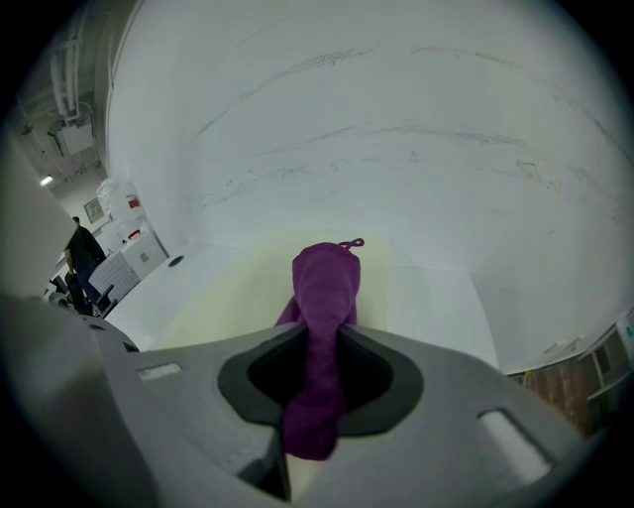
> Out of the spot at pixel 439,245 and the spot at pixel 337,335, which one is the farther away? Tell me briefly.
It's the spot at pixel 439,245.
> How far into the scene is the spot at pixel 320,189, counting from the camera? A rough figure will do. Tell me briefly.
Close to 9 inches.
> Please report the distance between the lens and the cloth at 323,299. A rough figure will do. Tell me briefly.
Close to 4 inches.
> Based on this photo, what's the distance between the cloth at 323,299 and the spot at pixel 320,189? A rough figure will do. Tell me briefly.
Around 7 inches.
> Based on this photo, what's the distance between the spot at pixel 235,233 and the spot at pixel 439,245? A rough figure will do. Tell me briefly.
About 17 inches apart.
